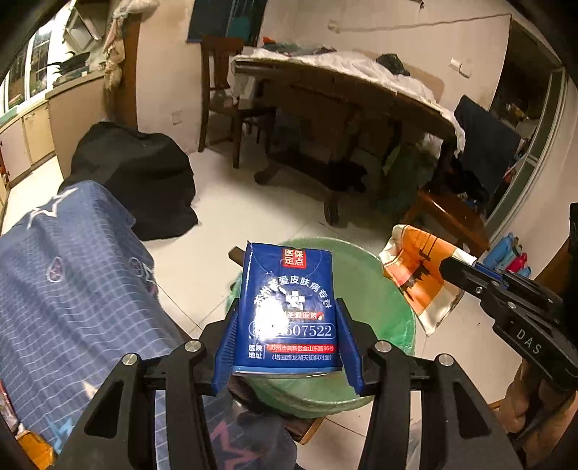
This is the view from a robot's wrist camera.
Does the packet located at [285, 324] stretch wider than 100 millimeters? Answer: nope
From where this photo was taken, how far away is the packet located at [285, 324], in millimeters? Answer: Roughly 100 millimeters.
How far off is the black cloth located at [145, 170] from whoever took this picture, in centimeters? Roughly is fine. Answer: 88 centimeters, roughly.
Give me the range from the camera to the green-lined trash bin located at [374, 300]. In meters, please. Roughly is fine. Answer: It's 0.34 meters away.
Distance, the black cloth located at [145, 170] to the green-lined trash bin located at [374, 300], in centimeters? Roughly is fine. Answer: ~111 centimeters
